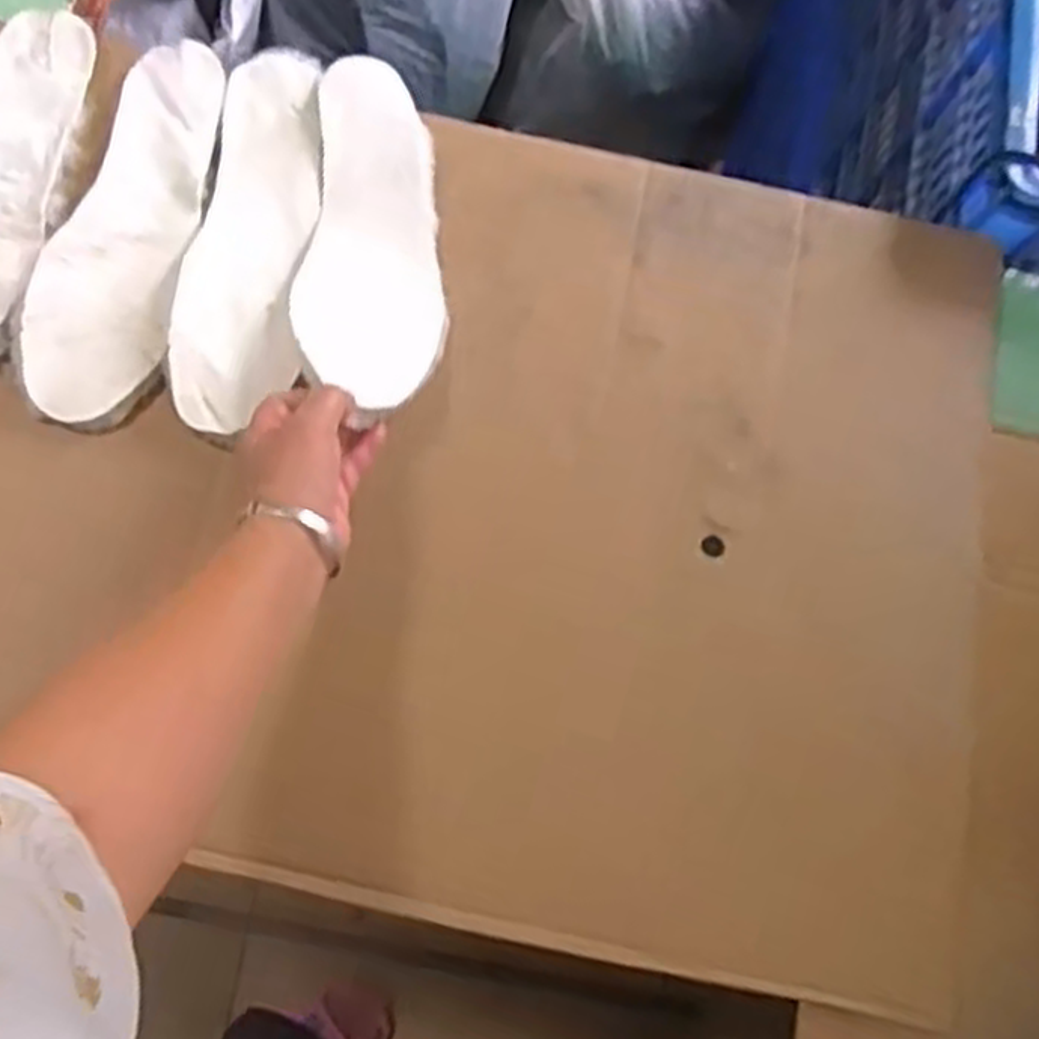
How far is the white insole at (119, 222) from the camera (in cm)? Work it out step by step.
Opposite edges: (168, 46), (67, 426)
Real size ≈ 24.7 cm
Size in the image = √((168 - 67)² + (426 - 46)²) = 393 px
Focal length ≈ 1090 px
Distance = focal length · real size / size in the image = 1090 · 24.7 / 393 = 68.5 cm
